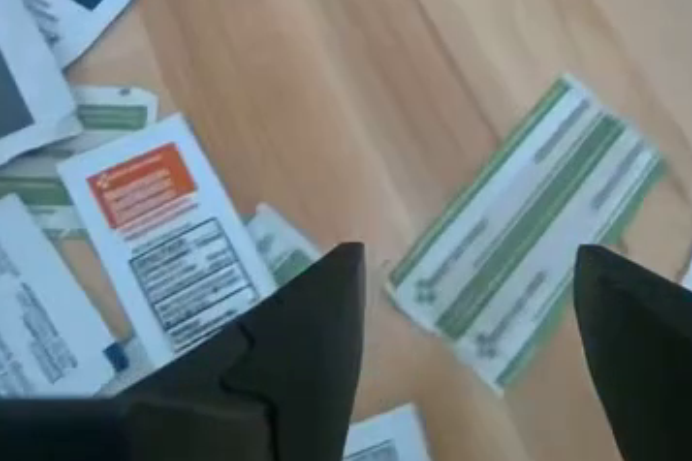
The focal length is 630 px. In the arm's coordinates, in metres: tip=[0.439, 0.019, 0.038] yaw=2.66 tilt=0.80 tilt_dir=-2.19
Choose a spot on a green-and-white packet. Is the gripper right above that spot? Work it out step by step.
Green-and-white packet: at (481, 277)
Where the gripper would land: (425, 318)
Error right in the picture ≈ 0.015 m
Error up in the picture ≈ 0.011 m
Picture right, in the arm's axes = (cos(yaw), sin(yaw)) = (cos(2.66), sin(2.66)) = (-0.886, 0.463)
Picture up, in the arm's axes = (-sin(yaw), cos(yaw)) = (-0.463, -0.886)
Move = error right × picture right + error up × picture up = 0.015 × (-0.886, 0.463) + 0.011 × (-0.463, -0.886) = (-0.018, -0.003) m
Goal = tip + move = (0.439, 0.019) + (-0.018, -0.003) = (0.421, 0.016) m
Length of the move = √((-0.018)² + (-0.003)²) = 0.018 m
Lined up (within 0.02 m)? 0.018 < 0.02, so yes
